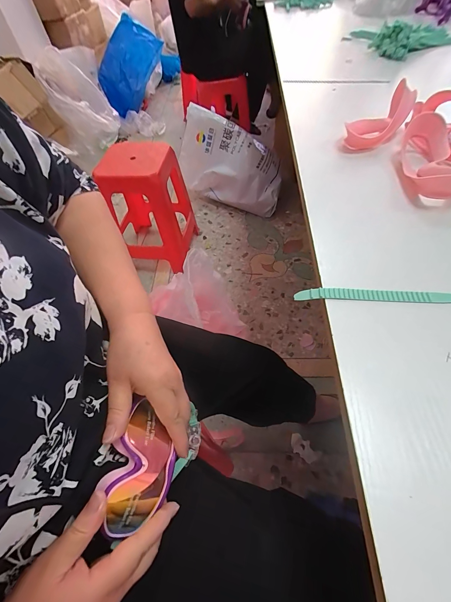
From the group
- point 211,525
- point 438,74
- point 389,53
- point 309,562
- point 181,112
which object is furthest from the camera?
point 181,112

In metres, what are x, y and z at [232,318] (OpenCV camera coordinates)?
(0.027, 0.064, 0.986)

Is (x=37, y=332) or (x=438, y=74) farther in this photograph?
(x=438, y=74)

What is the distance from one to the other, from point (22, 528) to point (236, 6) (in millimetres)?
2038

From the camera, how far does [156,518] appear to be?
0.786 feet

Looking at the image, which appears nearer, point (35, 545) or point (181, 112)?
point (35, 545)

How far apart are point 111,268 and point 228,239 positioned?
1248mm

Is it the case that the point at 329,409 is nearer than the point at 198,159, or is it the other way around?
the point at 329,409

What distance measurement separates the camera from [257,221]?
5.199 feet

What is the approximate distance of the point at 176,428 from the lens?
264 millimetres

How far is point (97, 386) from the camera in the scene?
276 millimetres

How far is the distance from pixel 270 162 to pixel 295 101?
0.89m

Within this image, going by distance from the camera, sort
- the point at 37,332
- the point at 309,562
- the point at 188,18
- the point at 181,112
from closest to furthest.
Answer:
the point at 37,332, the point at 309,562, the point at 188,18, the point at 181,112

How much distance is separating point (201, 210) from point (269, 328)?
0.91 metres

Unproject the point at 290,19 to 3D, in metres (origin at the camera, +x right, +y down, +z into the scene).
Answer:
(0.254, -1.098, 1.120)

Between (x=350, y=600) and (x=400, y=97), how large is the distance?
67.2cm

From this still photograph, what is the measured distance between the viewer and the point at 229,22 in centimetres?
145.4

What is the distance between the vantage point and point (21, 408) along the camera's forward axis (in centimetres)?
18.0

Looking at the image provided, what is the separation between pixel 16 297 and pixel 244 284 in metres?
1.14

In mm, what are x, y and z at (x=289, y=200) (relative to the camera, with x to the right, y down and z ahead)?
(369, -572, 1578)

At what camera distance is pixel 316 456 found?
0.83 m

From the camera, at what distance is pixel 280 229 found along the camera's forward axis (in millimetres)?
1509

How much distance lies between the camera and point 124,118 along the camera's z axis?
2263 millimetres
